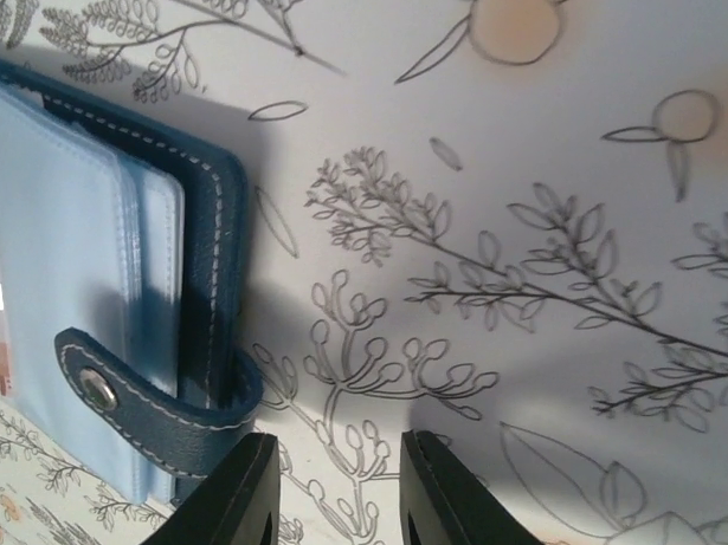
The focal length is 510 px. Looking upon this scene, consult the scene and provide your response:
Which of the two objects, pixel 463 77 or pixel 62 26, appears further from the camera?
pixel 62 26

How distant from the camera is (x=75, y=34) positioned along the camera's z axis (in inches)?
3.59

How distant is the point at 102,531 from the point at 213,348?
127 millimetres

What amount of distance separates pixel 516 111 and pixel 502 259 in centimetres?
2.1

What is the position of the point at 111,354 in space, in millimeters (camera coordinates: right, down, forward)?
(-47, 15, 92)

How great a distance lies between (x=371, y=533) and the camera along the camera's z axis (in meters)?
0.11

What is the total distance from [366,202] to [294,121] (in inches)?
0.68

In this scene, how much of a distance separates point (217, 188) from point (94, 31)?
3.9cm

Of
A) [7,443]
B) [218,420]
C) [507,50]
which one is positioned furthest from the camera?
[7,443]

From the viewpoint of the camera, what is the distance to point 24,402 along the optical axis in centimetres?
13.6

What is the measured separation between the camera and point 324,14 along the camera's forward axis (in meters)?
0.07

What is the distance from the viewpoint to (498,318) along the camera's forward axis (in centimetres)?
7.9

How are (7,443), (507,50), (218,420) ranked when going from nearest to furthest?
1. (507,50)
2. (218,420)
3. (7,443)

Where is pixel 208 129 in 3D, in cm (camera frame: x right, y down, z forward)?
(-2.7, -2.5, 8.7)

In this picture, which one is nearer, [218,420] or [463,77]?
[463,77]

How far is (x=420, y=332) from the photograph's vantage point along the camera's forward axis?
0.280ft

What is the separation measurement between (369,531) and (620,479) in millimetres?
55

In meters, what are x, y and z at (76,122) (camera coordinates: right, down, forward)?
(-0.053, -0.027, 0.090)

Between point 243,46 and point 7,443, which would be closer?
point 243,46

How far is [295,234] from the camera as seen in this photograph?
0.289 feet

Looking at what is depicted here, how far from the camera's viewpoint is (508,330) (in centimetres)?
7.9

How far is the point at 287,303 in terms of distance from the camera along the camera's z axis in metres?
0.10
